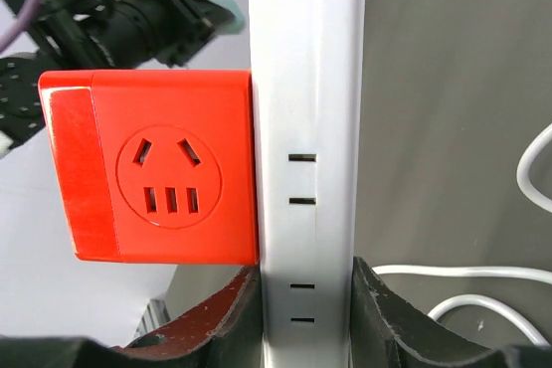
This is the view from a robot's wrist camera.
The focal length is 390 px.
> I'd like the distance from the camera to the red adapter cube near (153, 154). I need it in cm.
11.3 cm
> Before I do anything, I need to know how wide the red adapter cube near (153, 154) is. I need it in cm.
5.9 cm
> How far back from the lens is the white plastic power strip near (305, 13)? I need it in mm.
97 mm
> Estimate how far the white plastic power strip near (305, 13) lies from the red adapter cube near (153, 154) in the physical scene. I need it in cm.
5.8 cm
